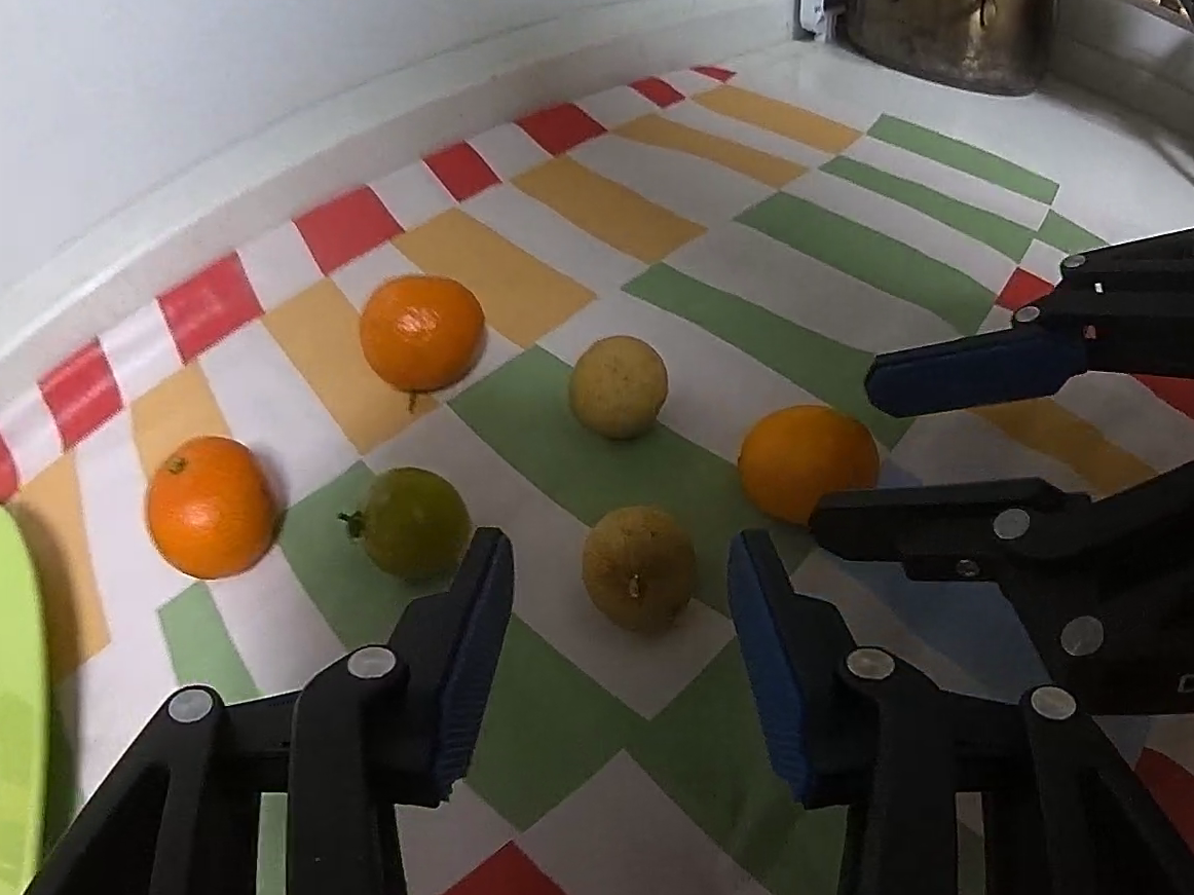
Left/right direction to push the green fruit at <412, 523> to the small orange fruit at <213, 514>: left.
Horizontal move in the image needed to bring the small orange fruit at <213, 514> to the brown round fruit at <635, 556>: right.
